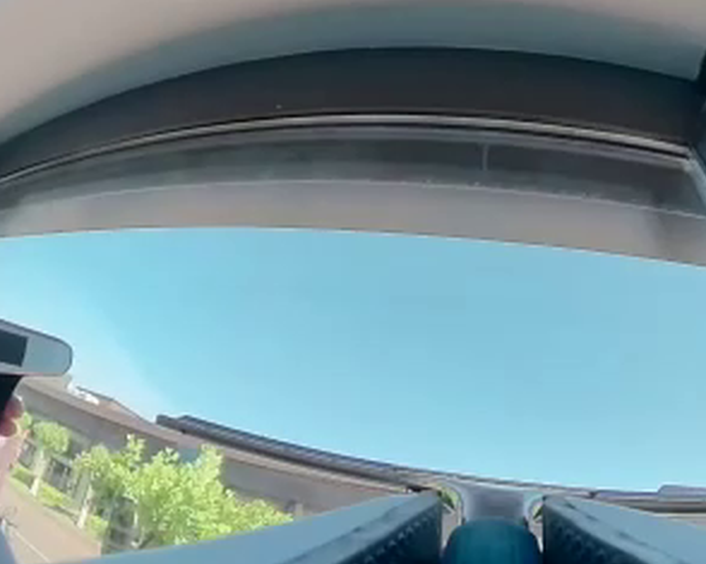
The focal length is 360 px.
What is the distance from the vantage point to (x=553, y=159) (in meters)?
0.400

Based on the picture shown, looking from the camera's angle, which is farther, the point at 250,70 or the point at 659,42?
the point at 250,70

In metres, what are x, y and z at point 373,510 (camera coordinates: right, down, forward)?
(0.002, 0.053, 0.078)

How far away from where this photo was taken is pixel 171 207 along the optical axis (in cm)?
74.5

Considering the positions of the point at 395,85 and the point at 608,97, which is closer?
the point at 608,97

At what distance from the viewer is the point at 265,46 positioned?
1.635ft

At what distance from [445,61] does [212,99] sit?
34.9cm

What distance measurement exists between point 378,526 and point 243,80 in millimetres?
597

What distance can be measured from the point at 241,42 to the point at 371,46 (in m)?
0.193

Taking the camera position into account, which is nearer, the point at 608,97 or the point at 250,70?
the point at 608,97

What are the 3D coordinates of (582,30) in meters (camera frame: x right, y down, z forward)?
(0.233, -0.307, 0.320)

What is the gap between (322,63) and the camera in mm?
477

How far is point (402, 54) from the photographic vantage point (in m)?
0.434

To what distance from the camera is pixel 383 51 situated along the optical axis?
443 millimetres

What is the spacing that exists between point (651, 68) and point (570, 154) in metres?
0.154

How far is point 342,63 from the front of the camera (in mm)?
467

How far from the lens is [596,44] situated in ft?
1.057
